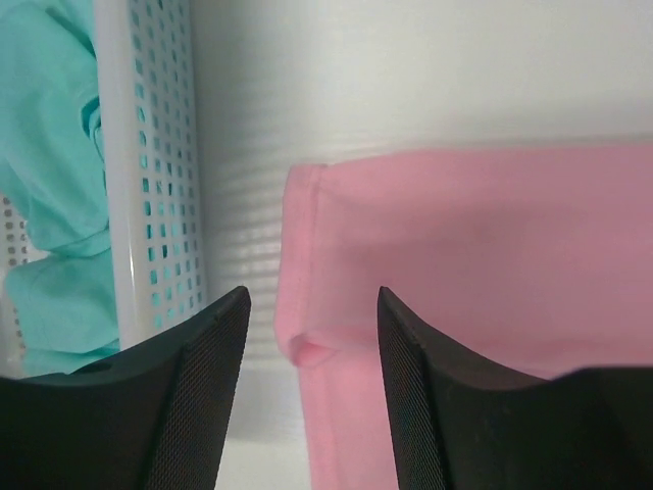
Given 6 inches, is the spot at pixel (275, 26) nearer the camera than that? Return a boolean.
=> false
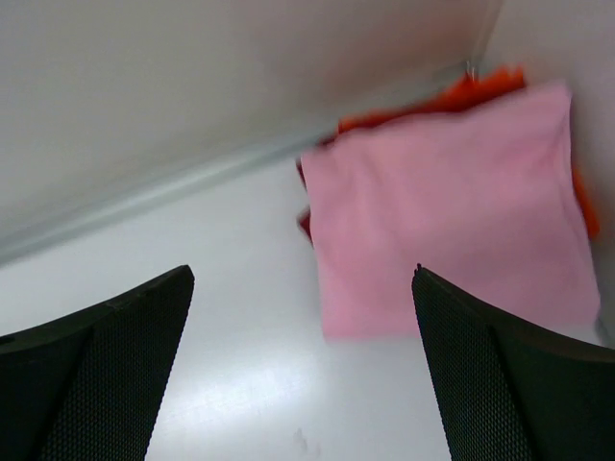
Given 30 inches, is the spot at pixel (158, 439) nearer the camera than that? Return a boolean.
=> true
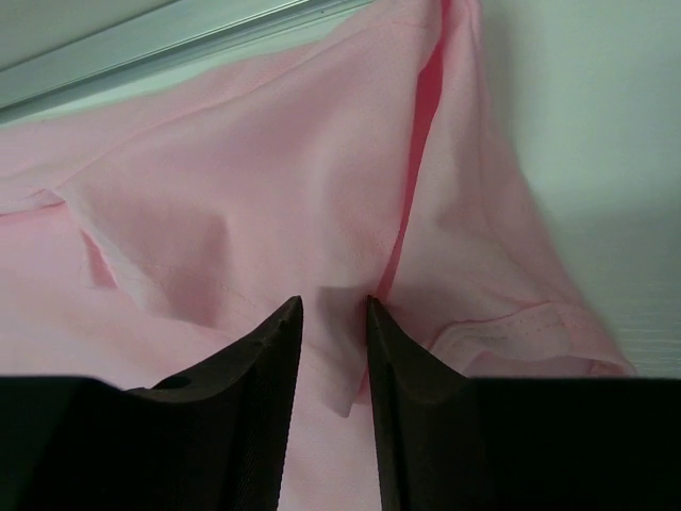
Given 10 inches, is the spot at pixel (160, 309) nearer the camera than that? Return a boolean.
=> true
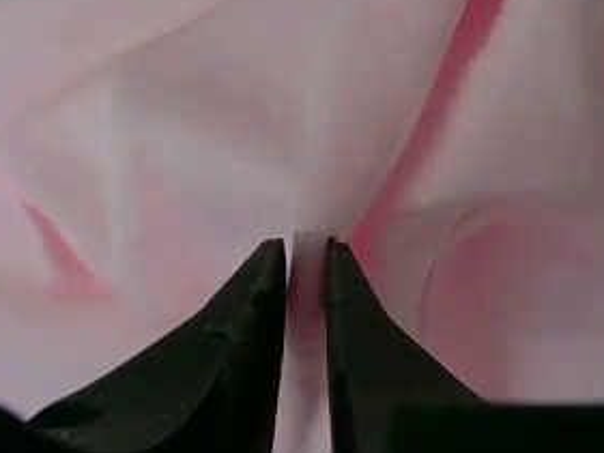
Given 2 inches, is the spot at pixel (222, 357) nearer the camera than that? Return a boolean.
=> false
